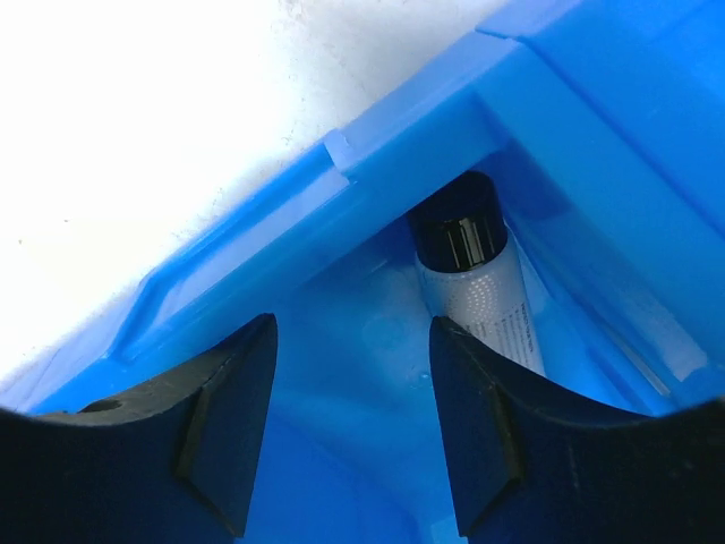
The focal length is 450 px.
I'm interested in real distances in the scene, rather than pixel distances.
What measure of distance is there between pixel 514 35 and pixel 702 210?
4.7 cm

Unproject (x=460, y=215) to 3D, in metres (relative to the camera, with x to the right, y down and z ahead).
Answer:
(0.027, -0.015, 0.120)

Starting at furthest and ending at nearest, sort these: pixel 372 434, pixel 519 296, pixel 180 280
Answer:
pixel 372 434
pixel 519 296
pixel 180 280

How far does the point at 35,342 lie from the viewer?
0.549ft

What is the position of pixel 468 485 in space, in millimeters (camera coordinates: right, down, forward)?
(21, 42, 87)

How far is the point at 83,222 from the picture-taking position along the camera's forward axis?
14.4 cm

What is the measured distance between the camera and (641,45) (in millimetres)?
72

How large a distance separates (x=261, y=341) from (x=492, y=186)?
0.075 metres

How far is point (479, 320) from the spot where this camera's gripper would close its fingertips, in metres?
0.042

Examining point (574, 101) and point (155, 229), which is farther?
point (155, 229)

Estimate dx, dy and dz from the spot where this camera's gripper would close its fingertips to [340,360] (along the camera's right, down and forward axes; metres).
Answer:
(-0.005, 0.019, 0.037)

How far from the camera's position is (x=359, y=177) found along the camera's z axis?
90 mm

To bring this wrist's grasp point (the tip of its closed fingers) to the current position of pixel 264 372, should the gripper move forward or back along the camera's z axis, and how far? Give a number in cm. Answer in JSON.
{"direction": "back", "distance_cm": 3.2}

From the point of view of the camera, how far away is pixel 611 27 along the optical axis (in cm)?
7.4

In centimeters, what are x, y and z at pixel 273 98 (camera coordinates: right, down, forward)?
(-2.5, -5.1, 13.1)

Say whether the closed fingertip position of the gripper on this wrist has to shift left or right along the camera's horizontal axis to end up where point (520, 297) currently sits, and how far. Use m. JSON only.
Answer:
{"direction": "right", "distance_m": 0.054}

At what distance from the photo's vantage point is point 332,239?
3.81 inches

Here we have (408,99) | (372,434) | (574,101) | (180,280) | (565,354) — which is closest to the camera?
(574,101)

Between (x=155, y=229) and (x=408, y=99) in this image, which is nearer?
(x=408, y=99)

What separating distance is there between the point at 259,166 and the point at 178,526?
10.3 centimetres

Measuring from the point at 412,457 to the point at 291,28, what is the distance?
0.199 meters

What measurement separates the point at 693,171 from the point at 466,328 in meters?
0.087

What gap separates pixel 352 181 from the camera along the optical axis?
3.57 inches

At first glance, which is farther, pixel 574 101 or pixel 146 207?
pixel 146 207

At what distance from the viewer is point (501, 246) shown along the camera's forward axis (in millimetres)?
128

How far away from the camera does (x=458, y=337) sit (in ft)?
0.388
